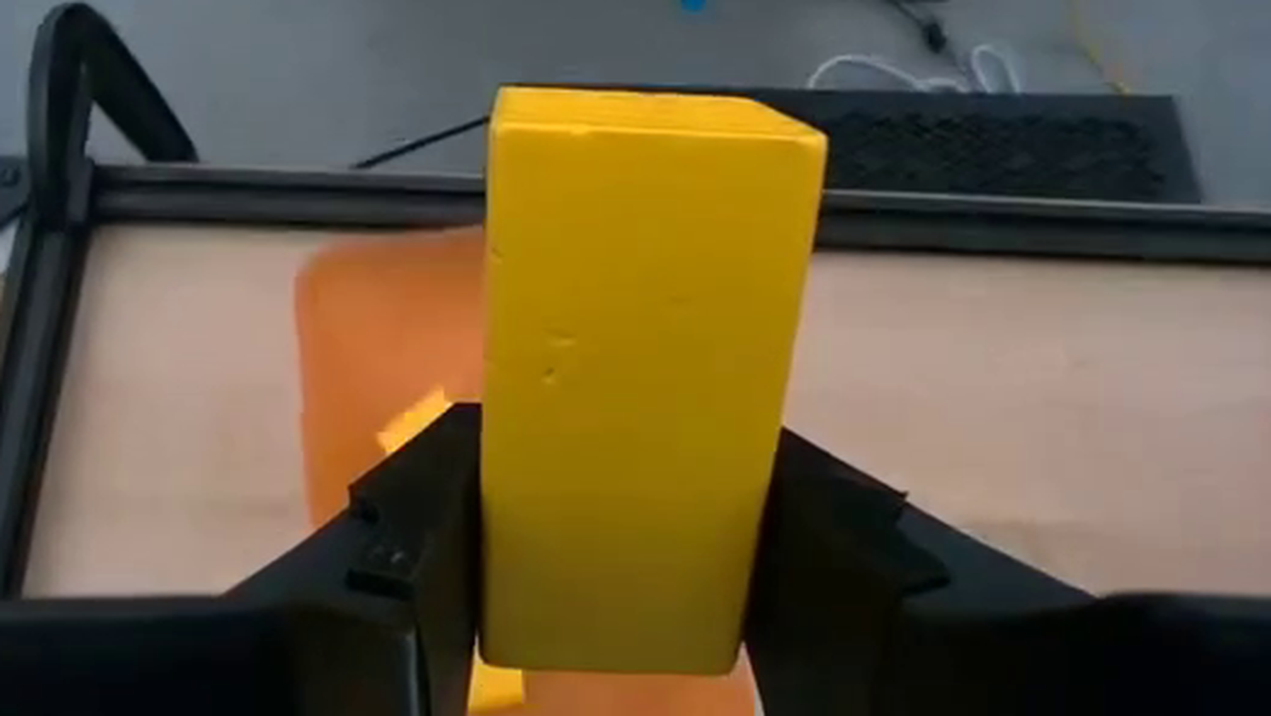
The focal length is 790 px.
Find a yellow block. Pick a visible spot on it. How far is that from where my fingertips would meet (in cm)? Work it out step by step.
Where the fingertips would meet: at (600, 450), depth ≈ 11.0 cm
Yellow block: at (653, 185), depth ≈ 6.5 cm
Forward = object depth - fingertip depth = 6.5 - 11.0 = -4.5 cm
Right of the fingertips ≈ 0.0 cm
Down from the fingertips ≈ -3.0 cm
Distance = √(forward² + right² + down²) = √((-4.5)² + 0.0² + (-3.0)²) = 5.4 cm
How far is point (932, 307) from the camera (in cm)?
33.5
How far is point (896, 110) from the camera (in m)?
0.678
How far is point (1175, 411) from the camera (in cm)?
32.5
